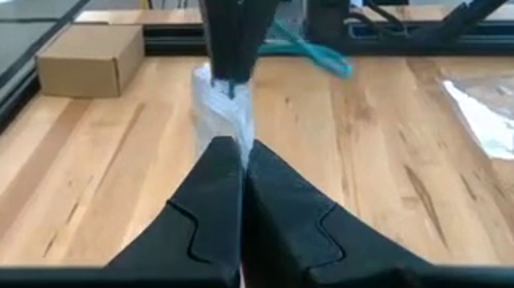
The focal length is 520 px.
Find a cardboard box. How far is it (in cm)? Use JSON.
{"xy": [92, 58], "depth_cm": 61.1}
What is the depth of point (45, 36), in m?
2.777
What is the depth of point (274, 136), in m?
0.526
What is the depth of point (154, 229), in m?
0.067
